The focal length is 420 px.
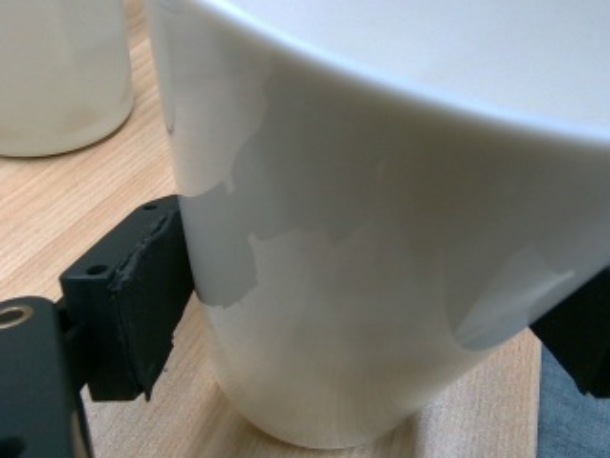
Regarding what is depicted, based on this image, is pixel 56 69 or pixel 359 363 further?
pixel 56 69

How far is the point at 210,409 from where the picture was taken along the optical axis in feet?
0.36

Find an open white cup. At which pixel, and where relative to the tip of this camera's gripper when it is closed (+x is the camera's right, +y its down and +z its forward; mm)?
[414, 237], offset (-3, -1, -68)

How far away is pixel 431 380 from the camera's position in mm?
73

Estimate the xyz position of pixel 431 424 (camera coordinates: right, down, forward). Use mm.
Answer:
(36, 55, 114)

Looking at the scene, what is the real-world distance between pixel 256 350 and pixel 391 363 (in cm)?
2.3

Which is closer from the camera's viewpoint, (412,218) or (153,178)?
(412,218)

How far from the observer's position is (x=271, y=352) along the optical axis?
2.74 inches

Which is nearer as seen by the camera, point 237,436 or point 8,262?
point 237,436

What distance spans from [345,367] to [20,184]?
0.463ft

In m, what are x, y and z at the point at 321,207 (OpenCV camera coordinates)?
(0.002, -0.002, 0.044)

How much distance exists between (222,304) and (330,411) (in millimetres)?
31

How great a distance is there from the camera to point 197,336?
12.1 cm

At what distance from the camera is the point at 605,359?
0.236 ft

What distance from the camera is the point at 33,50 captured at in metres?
0.13

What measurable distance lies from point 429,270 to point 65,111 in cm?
15.0

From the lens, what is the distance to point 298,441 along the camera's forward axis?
9.4cm

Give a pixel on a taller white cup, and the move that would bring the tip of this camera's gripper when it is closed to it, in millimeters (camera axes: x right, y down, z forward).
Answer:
(21, 79), offset (-105, -50, 24)

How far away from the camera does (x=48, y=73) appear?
0.451 feet
